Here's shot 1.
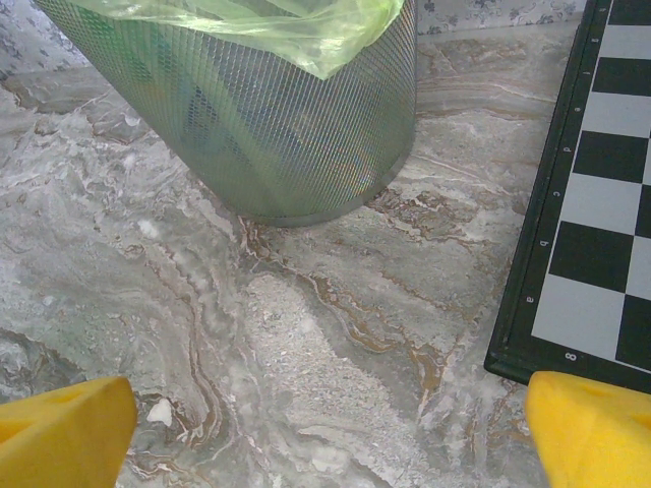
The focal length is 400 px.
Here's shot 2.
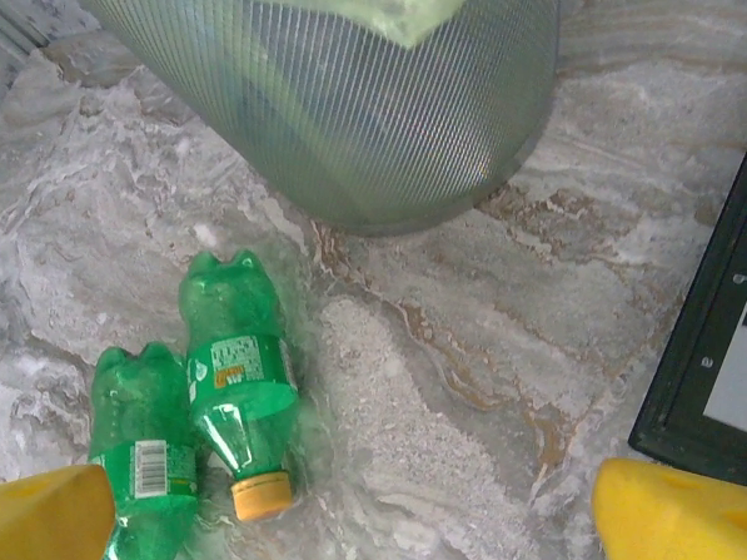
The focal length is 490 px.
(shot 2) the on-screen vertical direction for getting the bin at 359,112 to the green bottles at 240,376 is down
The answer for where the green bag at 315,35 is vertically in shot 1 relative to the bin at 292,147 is up.
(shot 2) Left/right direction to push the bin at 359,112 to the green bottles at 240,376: left.
